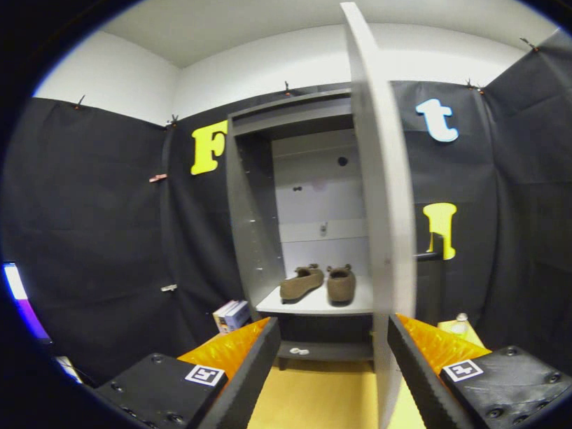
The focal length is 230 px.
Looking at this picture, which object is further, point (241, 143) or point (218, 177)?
point (218, 177)

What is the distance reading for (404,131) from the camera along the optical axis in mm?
881

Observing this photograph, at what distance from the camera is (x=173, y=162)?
1154 mm

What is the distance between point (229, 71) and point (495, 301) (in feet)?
6.861

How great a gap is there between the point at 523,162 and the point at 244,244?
1163mm

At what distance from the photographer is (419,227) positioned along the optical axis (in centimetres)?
88.1

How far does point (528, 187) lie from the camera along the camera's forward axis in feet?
1.806

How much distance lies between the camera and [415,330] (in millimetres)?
99

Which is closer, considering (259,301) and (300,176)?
(259,301)

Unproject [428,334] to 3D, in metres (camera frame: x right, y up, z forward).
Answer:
(0.072, -0.075, 0.089)

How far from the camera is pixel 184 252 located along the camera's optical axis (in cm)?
112.6

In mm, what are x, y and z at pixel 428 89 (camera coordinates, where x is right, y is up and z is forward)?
(656, 737, 816)

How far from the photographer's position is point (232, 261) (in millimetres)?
1038

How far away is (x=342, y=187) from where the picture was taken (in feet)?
2.502

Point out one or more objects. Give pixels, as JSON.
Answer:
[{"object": "yellow floor", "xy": [321, 409]}, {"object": "shoe cabinet door", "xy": [385, 199]}]

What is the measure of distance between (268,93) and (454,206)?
3.534 feet

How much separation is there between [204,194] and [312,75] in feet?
2.807

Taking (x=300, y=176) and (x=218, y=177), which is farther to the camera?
(x=218, y=177)
